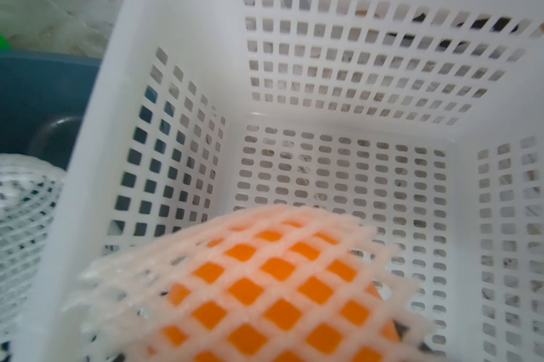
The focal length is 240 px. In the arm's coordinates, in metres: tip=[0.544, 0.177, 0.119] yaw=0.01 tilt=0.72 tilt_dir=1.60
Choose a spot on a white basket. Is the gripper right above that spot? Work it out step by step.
White basket: pixel (482, 173)
Spot straight below the gripper: (279, 285)
Offset right in the picture ≈ 0.153 m
Offset up in the picture ≈ 0.077 m
Picture right, in the arm's axes = (cos(yaw), sin(yaw)) = (cos(0.01), sin(0.01)) = (1.000, 0.010)
Picture up, in the arm's axes = (-sin(yaw), cos(yaw)) = (-0.010, 1.000)
Move = offset right × picture right + offset up × picture up = 0.153 × (1.000, 0.010) + 0.077 × (-0.010, 1.000) = (0.152, 0.079) m
New position = tip + move = (0.544, 0.177) + (0.152, 0.079) = (0.696, 0.256) m
Distance to move = √(0.152² + 0.079²) = 0.171 m
Lined up (within 0.02 m)? 0.171 ≥ 0.02, so no
